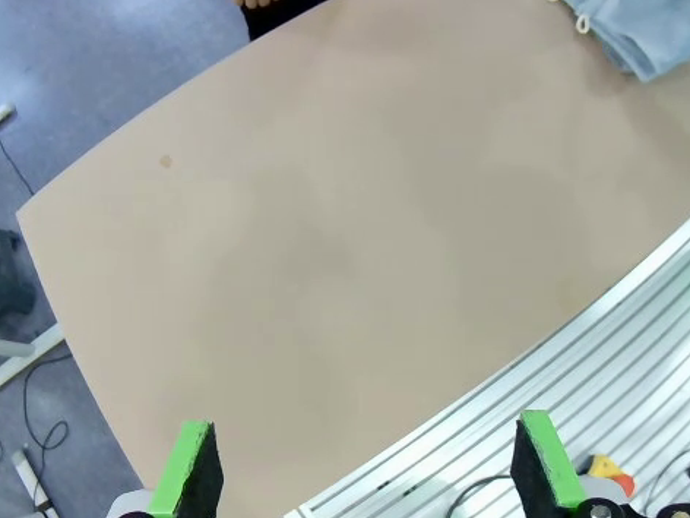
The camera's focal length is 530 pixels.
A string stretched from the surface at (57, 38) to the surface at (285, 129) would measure 1.829 meters.
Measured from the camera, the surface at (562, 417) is 0.738 meters away.
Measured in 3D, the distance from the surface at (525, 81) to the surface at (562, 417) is 0.511 meters.
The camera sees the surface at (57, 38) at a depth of 1.920 meters.
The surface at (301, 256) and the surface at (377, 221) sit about 0.109 meters from each other.
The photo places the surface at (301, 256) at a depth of 0.684 meters.
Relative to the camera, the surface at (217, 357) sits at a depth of 0.661 meters.
